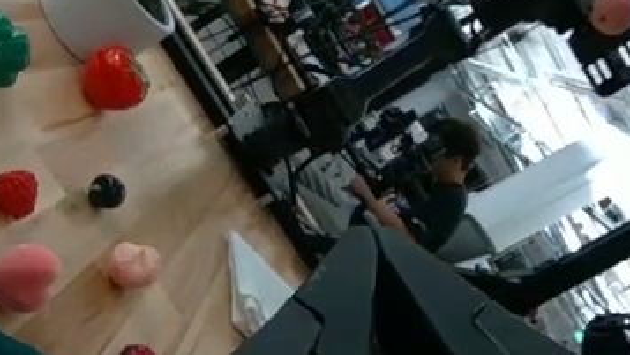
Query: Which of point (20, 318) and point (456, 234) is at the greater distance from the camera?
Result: Point (456, 234).
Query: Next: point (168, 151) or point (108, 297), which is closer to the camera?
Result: Point (108, 297).
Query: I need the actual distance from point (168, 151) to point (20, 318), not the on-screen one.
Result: About 12.0 in.
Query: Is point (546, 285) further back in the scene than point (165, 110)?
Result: Yes.
